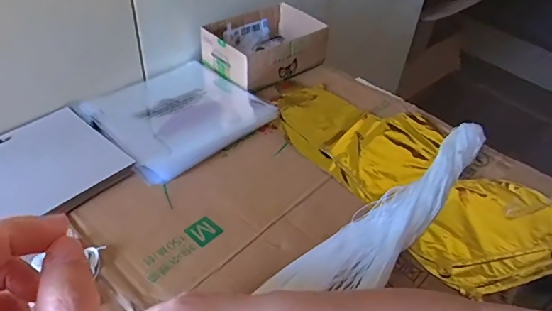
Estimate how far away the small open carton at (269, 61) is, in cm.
78.0
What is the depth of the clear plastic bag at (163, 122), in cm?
66.0
